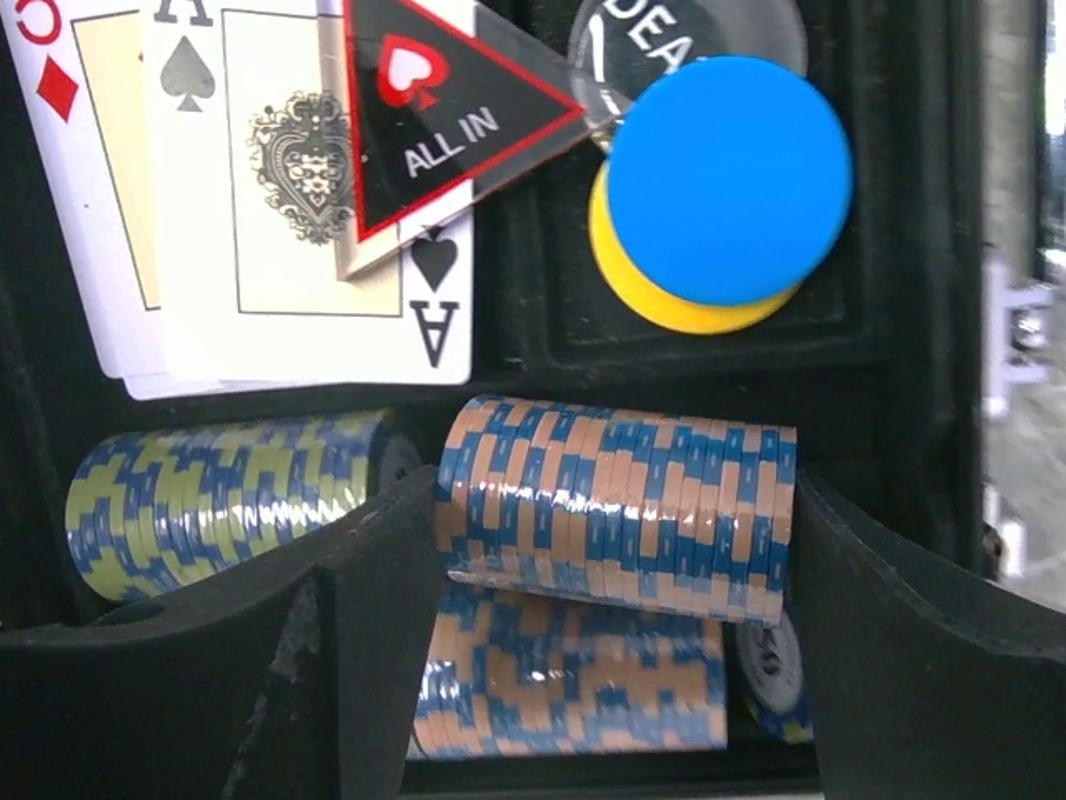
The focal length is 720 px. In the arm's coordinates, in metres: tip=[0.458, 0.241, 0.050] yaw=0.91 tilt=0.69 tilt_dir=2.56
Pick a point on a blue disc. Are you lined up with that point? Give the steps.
Blue disc: pixel (732, 180)
Spot straight below the gripper: (614, 487)
Error right in the image ≈ 0.024 m
Error up in the image ≈ 0.062 m
Image right, in the arm's axes = (cos(yaw), sin(yaw)) = (cos(0.91), sin(0.91)) = (0.614, 0.790)
Image up, in the arm's axes = (-sin(yaw), cos(yaw)) = (-0.790, 0.614)
Move = error right * image right + error up * image up = 0.024 * (0.614, 0.790) + 0.062 * (-0.790, 0.614) = (-0.034, 0.057) m
Goal = tip + move = (0.458, 0.241) + (-0.034, 0.057) = (0.424, 0.298) m
Distance to move = sqrt((-0.034)^2 + 0.057^2) = 0.066 m
Lined up (within 0.02 m)? 0.066 >= 0.02, so no
